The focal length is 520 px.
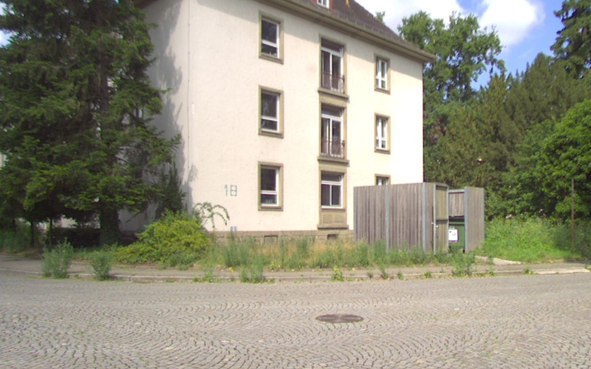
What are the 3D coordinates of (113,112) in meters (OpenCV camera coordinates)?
(-6.65, -2.54, 20.02)

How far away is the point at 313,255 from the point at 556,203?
47.2 feet

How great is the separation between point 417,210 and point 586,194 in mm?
10348

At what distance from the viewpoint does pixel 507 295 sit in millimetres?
9901

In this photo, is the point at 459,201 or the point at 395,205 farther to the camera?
the point at 459,201

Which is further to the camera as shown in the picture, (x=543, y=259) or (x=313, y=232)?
(x=313, y=232)

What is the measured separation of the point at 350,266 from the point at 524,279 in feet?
16.9

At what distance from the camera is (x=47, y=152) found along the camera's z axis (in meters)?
19.0

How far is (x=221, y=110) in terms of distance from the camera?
77.3 ft

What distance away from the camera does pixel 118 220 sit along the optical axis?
22146mm

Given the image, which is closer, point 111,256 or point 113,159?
point 111,256

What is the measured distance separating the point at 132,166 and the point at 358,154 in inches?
496

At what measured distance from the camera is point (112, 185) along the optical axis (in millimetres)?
19163

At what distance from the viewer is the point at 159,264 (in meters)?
17.5

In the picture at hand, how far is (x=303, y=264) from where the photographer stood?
16239 mm

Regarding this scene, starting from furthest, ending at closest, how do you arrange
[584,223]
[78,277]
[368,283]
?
[584,223], [78,277], [368,283]

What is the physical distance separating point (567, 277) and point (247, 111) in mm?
15573

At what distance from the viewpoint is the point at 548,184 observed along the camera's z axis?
24330 millimetres

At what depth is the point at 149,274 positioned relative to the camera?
15.8 m

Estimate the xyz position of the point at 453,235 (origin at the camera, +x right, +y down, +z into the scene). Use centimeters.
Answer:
(612, 192, 1968)

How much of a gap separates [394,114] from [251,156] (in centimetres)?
1136

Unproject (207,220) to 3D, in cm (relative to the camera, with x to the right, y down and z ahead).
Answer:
(-372, 150, 2278)

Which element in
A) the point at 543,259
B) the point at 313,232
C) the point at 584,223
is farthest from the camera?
the point at 313,232
